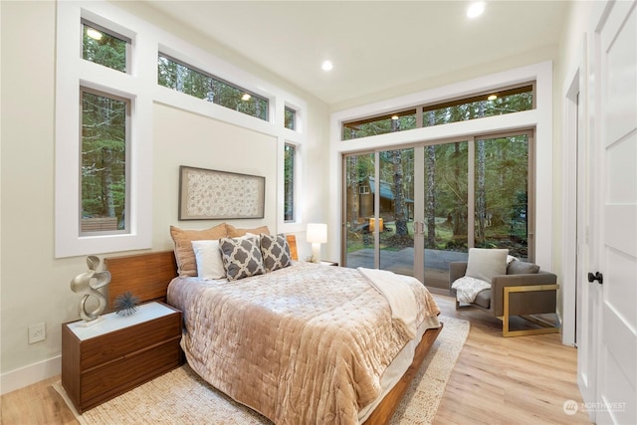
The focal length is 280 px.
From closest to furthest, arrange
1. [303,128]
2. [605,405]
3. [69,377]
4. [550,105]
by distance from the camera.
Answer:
[605,405] < [69,377] < [550,105] < [303,128]

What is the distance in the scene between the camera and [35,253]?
2.09 metres

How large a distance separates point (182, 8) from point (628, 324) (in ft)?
13.1

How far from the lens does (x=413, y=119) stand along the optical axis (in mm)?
4438

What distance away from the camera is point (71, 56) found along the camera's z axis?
2236mm

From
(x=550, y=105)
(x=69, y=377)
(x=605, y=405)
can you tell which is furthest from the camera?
(x=550, y=105)

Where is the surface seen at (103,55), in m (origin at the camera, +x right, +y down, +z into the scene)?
(-1.97, -1.43, 2.51)

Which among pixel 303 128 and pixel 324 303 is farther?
pixel 303 128

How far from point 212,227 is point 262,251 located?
75 cm

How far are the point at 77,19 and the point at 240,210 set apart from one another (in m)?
2.27

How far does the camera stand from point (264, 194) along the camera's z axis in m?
3.89

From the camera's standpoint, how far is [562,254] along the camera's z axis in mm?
2793

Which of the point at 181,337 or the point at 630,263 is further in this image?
the point at 181,337

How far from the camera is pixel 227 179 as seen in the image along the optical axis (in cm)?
343

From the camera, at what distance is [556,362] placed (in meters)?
2.35

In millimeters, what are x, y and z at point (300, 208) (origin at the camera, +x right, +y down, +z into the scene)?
(-306, -66, 4582)

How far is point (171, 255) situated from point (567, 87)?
163 inches

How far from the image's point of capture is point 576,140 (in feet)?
8.65

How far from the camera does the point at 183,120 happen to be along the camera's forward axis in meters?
3.02

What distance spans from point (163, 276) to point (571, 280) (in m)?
3.94

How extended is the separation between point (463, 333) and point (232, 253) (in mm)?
2518

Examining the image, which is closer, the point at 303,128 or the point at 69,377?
the point at 69,377

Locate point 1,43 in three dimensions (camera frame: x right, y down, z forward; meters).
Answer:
(-2.24, -1.19, 1.94)
